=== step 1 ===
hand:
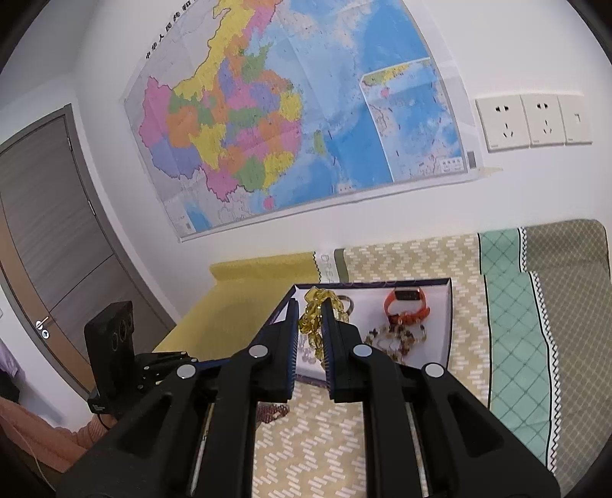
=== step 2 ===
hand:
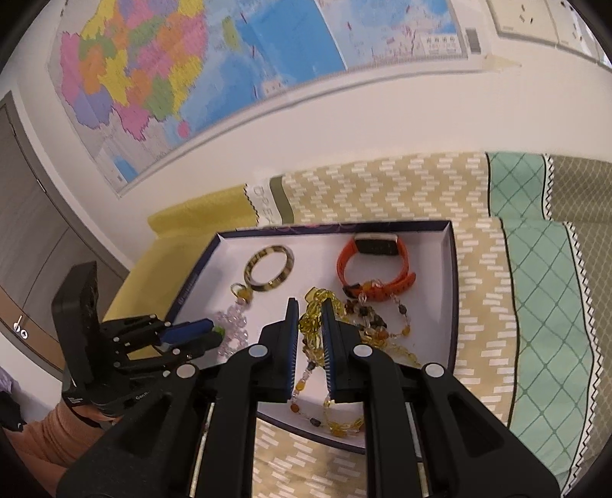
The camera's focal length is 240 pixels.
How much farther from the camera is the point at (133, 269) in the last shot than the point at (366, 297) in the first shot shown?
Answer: 8.4 cm
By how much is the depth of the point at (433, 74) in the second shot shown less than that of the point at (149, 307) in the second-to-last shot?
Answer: 111.8 cm
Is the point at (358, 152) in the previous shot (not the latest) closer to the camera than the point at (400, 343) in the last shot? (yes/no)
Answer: no
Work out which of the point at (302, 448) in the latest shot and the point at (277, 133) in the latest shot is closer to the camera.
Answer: the point at (302, 448) in the latest shot
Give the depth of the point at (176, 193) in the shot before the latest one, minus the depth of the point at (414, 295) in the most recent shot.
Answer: 49.9 cm
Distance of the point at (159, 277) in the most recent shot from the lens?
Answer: ~38.3 cm
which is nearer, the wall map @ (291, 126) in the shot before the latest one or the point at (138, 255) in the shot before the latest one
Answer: the wall map @ (291, 126) in the shot before the latest one
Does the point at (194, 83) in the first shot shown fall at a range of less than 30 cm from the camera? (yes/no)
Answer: no
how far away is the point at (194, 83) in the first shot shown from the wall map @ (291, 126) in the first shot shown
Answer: ~29.6 cm
